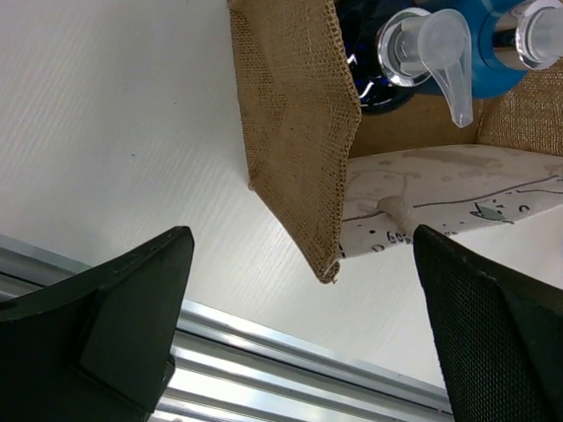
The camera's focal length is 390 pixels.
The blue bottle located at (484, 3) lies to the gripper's right.
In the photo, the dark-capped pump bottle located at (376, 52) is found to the right of the gripper.
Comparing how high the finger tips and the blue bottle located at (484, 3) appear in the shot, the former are lower.
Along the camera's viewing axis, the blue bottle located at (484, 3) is 16.6cm out.
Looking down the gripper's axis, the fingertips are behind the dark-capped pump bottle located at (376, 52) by 5.0cm.
